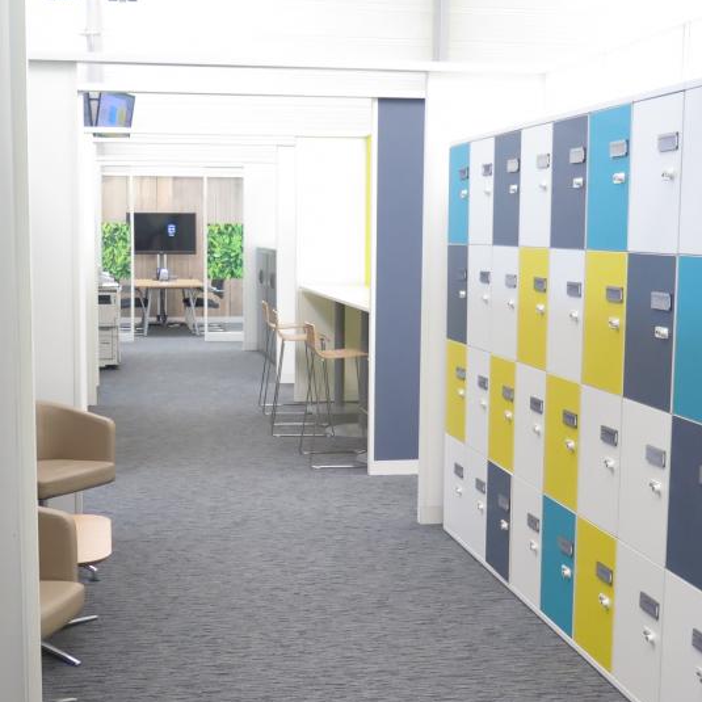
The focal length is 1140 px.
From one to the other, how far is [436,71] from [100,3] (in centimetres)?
280

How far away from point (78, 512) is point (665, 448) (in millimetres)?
3049

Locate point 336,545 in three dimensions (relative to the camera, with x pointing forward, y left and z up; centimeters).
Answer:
(539, 7, -91)

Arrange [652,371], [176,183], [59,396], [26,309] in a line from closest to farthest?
[26,309], [652,371], [59,396], [176,183]

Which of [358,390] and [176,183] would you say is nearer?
[358,390]

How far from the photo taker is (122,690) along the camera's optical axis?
368 centimetres

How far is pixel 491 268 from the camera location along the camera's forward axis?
4904 mm

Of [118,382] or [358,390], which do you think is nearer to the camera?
[358,390]

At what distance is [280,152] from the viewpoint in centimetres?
1033

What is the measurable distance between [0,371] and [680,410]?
6.25 ft

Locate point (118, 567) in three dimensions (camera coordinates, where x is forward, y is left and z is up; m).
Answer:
(5.00, 1.02, -0.95)

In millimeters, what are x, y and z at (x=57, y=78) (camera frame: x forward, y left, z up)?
(5336, 1383, 1284)

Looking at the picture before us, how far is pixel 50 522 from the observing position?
348cm

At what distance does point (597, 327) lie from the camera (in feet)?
12.6

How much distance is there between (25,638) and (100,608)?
1857 millimetres

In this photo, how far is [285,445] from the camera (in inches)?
306

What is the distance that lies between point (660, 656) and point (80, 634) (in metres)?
2.06

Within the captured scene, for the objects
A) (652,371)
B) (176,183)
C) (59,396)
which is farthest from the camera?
(176,183)

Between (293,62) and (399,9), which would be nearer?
(293,62)

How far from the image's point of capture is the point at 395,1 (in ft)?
30.7

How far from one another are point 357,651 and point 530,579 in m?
0.82

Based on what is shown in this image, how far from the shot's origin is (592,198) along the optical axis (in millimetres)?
3880

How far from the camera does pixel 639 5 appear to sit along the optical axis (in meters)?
9.65
